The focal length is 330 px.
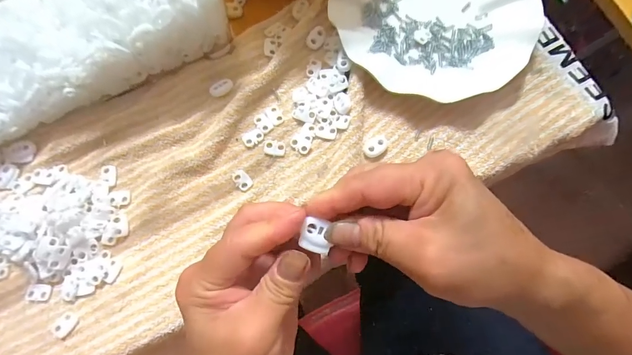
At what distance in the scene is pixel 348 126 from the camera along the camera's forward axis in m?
0.285

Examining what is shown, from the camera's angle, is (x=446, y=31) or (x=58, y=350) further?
(x=446, y=31)

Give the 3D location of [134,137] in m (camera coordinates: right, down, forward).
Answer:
(-0.163, -0.036, 0.293)

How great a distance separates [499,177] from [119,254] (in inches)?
13.03

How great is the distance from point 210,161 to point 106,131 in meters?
0.096

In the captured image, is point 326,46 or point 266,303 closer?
point 266,303

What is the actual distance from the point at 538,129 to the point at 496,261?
0.690 ft

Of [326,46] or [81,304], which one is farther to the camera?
[326,46]

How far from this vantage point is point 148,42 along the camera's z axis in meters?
0.257

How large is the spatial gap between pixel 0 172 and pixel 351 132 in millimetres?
308

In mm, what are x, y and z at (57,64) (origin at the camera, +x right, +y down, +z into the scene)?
(-202, -88, 256)

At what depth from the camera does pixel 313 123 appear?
0.296m

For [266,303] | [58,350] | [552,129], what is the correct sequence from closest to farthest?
[266,303] < [58,350] < [552,129]

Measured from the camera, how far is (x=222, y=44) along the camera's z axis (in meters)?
0.305

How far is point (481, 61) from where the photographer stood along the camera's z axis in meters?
0.301

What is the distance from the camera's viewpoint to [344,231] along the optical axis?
6.93 inches

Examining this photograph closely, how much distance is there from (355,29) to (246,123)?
0.134 metres

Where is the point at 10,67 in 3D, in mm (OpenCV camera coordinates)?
(-242, -87, 260)

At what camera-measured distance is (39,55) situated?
26.1cm

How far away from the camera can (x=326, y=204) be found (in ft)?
0.582

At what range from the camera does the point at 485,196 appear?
153mm

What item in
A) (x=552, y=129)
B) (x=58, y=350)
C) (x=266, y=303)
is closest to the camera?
(x=266, y=303)

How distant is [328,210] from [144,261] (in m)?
0.179
